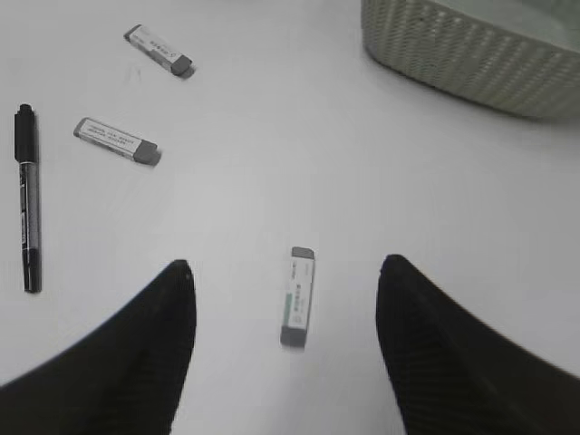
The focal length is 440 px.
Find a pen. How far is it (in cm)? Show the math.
Pixel: (24, 120)
Edge pixels: (24, 104), (31, 292)
Size in the image = sqrt((31 - 24)^2 + (292 - 104)^2) = 188 px
True size: about 13.3 cm
Distance = focal length * true size / size in the image = 440 * 13.3 / 188 = 31.1 cm
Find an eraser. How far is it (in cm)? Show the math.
Pixel: (141, 151)
Edge pixels: (77, 125), (159, 158)
Size in the image = sqrt((159 - 77)^2 + (158 - 125)^2) = 88 px
True size: about 6.2 cm
Distance = focal length * true size / size in the image = 440 * 6.2 / 88 = 31.0 cm
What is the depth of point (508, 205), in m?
0.325
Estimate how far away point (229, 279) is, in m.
0.292
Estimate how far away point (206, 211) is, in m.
0.308
